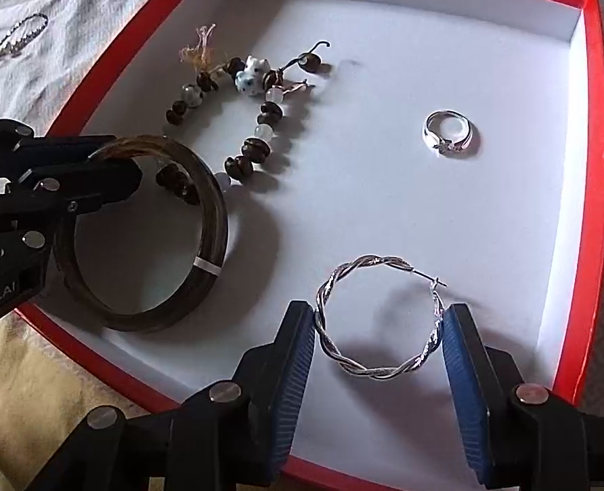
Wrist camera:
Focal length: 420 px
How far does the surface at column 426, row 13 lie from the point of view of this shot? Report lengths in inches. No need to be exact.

7 inches

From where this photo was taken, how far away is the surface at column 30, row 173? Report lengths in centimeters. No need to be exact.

12 centimeters

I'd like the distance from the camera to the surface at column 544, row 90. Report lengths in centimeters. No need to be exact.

15 centimeters

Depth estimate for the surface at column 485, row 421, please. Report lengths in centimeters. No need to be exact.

7 centimeters

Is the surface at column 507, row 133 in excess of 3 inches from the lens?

yes

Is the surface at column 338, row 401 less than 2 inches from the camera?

no

